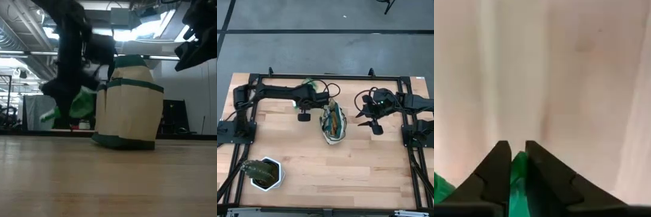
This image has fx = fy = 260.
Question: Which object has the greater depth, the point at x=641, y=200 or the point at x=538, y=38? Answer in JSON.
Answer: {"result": "point at x=641, y=200"}

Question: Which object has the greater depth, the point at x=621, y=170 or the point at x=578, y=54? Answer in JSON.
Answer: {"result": "point at x=621, y=170"}

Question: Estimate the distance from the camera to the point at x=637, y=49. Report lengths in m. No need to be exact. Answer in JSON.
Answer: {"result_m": 0.14}

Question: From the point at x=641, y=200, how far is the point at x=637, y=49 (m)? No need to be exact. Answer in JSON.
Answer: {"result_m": 0.10}

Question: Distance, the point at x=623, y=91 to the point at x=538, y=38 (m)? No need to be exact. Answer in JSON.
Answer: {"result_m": 0.06}

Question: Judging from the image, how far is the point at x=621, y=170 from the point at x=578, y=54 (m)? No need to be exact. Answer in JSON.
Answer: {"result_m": 0.08}

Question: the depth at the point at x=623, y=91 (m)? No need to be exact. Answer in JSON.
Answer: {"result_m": 0.15}

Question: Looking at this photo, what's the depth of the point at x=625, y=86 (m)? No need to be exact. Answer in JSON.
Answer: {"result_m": 0.15}

